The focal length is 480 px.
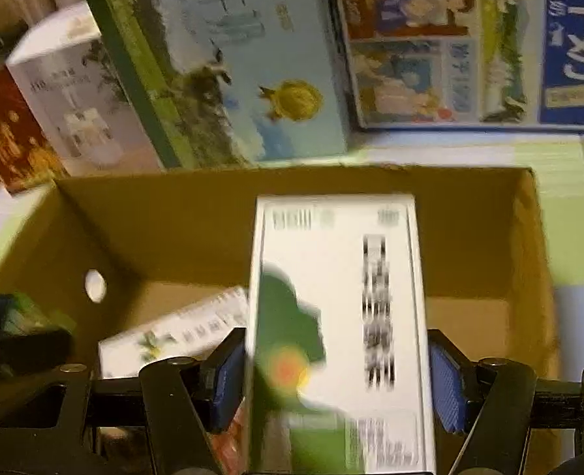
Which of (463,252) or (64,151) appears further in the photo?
(64,151)

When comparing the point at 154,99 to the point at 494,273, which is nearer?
the point at 494,273

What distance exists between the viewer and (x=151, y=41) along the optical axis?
0.401m

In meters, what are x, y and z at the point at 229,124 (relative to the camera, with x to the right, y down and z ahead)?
(-0.062, -0.110, 0.466)

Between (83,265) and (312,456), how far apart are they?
0.318m

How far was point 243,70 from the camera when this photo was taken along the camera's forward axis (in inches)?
16.42

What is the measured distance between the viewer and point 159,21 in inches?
15.15

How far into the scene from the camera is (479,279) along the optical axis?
31.5cm

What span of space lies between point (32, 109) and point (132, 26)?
179mm

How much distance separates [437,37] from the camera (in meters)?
0.396

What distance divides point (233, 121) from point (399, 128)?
0.548 feet

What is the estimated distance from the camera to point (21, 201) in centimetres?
57.0

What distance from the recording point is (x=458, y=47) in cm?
39.7

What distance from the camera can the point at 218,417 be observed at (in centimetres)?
10.2

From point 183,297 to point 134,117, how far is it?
198 millimetres

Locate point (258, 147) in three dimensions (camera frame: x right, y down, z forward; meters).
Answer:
(-0.034, -0.090, 0.485)

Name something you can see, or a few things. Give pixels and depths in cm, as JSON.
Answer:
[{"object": "spray box", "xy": [342, 333], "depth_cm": 12.6}]

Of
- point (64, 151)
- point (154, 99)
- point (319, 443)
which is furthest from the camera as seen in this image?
point (64, 151)
